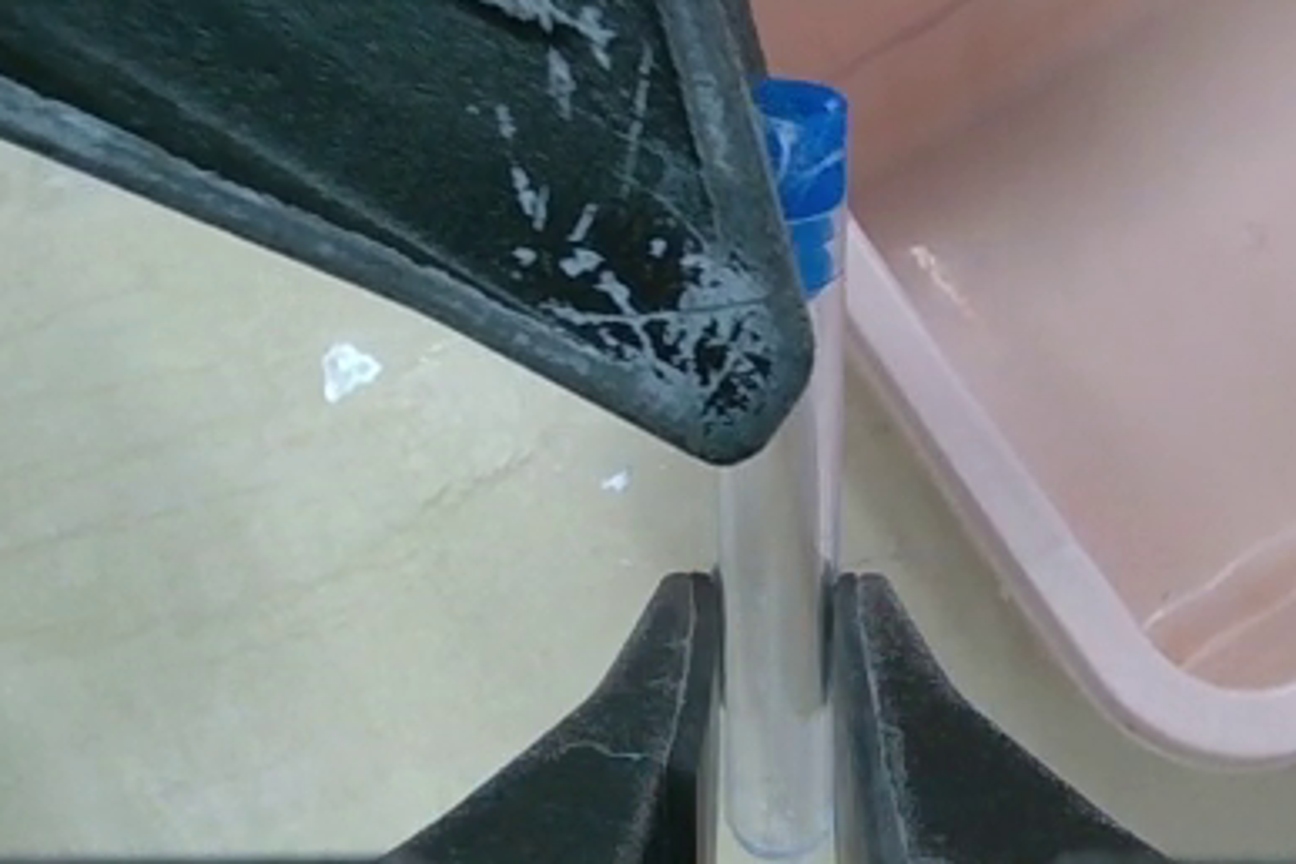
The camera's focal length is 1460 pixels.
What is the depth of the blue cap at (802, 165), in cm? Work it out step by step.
Physical span ≈ 1.6 cm
Edge pixels: (802, 82), (802, 282)
Apparent span = 282 − 82 = 200 px
Depth = focal length × physical span / apparent span = 1460 × 1.6 / 200 = 11.7 cm
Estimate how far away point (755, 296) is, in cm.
11.3
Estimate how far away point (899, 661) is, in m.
0.115
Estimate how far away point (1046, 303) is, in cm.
41.5
